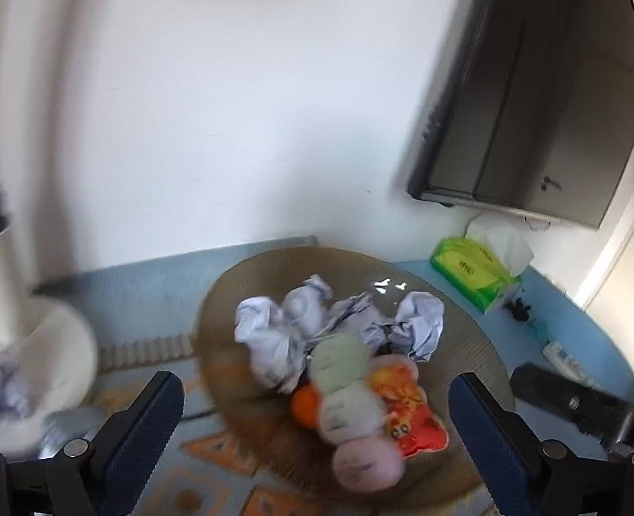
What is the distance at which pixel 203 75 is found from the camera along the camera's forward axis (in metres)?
0.26

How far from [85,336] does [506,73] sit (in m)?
0.47

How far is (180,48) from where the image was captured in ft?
0.76

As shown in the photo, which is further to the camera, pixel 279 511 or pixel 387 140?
pixel 387 140

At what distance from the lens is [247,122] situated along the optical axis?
1.001 ft

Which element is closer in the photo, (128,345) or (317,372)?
(317,372)

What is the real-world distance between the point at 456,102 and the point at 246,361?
0.29 metres

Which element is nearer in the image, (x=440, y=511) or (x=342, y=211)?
(x=440, y=511)

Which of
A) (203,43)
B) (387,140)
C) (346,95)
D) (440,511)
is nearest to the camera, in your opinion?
(440,511)

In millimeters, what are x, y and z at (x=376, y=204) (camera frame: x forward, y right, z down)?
(455, 78, -70)

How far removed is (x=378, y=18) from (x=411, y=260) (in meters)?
0.38

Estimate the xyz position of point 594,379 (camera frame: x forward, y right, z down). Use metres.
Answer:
(0.411, 0.450, 0.187)

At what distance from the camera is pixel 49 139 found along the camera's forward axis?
213 millimetres

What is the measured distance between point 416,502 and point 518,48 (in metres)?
0.41

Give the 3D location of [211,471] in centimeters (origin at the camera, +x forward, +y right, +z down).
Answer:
(20.5, -7.4, 14.8)

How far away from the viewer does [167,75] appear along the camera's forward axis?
0.24 m

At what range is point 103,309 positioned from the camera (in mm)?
288

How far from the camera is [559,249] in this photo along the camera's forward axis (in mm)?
1031

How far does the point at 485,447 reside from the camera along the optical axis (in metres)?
0.08

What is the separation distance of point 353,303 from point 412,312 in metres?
0.06

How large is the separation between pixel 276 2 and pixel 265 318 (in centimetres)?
26.8

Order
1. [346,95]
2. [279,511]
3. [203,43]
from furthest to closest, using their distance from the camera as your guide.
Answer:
[346,95] > [203,43] > [279,511]

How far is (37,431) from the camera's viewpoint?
16.1 centimetres
